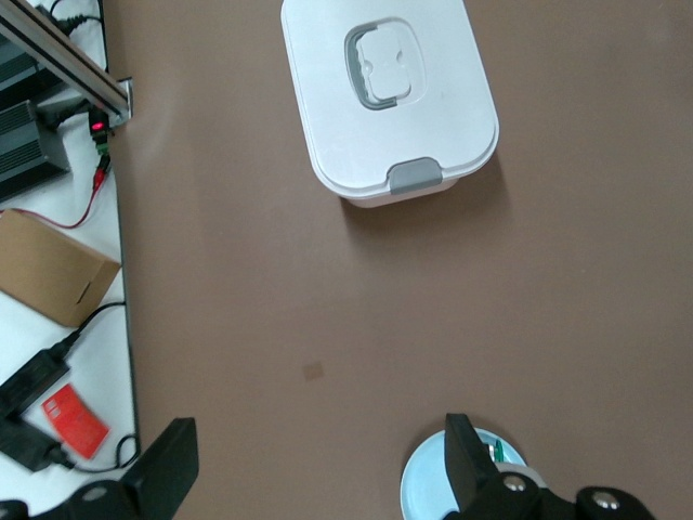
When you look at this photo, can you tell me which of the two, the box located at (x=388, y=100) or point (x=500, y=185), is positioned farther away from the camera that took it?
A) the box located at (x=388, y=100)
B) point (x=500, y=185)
B)
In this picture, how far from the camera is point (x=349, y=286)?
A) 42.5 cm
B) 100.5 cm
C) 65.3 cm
C)
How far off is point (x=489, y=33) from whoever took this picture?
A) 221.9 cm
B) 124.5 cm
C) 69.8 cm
C)
